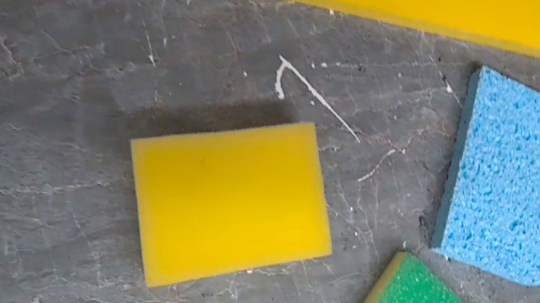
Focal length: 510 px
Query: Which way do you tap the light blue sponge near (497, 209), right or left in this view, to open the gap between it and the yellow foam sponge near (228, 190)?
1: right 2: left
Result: 1
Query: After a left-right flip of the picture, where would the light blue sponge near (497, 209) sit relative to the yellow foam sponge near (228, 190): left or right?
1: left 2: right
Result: 1
